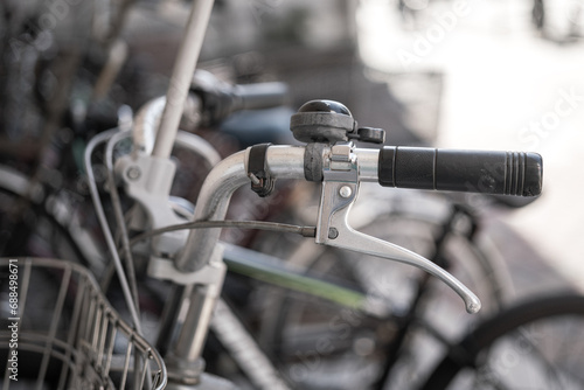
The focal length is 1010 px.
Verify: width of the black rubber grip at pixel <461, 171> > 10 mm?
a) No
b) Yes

b) Yes

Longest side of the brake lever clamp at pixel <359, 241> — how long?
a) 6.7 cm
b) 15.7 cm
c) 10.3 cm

b) 15.7 cm

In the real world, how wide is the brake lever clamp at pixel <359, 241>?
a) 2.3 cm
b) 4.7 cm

b) 4.7 cm

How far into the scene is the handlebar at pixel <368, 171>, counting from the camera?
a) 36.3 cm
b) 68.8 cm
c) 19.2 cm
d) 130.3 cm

b) 68.8 cm

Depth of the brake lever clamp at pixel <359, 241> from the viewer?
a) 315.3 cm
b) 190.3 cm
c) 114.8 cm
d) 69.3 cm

d) 69.3 cm

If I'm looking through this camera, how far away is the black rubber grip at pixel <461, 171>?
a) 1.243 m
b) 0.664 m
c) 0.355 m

b) 0.664 m

